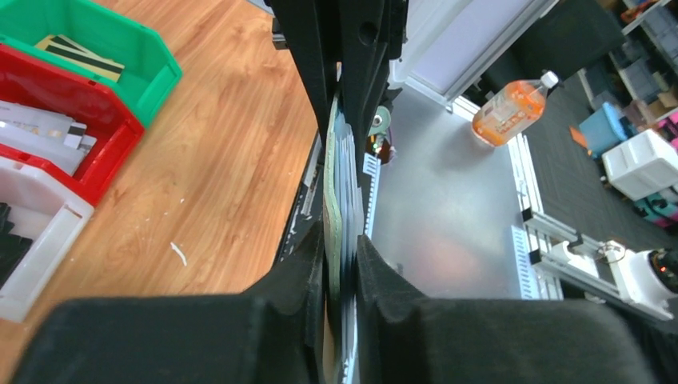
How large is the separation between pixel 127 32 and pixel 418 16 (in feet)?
1.273

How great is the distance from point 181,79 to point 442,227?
51.2 cm

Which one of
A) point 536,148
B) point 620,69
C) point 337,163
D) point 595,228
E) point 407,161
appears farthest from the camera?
point 620,69

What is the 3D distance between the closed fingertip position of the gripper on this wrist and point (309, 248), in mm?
34

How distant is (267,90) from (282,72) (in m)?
0.065

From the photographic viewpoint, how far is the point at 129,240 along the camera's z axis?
0.391 meters

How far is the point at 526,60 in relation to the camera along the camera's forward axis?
2381 mm

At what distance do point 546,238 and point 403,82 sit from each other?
0.541 m

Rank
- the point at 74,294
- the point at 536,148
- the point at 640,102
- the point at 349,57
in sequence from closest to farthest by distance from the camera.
the point at 349,57 → the point at 74,294 → the point at 536,148 → the point at 640,102

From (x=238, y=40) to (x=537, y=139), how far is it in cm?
309.8

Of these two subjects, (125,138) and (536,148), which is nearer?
(125,138)

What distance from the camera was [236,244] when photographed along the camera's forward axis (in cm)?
44.7

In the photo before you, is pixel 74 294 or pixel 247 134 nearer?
pixel 74 294

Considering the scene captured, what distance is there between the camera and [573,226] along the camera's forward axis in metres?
2.593

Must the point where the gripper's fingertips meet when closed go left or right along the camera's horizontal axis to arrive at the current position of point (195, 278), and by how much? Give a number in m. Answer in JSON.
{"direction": "left", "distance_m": 0.175}

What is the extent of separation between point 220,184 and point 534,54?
2577 mm

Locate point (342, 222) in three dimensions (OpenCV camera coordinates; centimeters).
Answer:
(-0.1, 0.8, 10.8)

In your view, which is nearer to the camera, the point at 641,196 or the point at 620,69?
the point at 641,196

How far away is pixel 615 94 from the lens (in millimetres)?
4011

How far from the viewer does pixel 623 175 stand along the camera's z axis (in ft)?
10.035

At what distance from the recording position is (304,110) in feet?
2.057

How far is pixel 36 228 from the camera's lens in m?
0.349

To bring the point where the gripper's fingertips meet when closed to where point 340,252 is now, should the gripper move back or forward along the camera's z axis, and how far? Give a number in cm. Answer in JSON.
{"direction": "back", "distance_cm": 4.0}

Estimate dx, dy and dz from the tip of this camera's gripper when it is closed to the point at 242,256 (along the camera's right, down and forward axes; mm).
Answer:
(-131, 60, 294)

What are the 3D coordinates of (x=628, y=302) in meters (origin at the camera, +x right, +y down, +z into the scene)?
(0.635, 0.240, 0.763)

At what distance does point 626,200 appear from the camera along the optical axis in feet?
10.925

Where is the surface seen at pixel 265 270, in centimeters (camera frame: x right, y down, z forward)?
(-10.4, 9.8, 44.8)
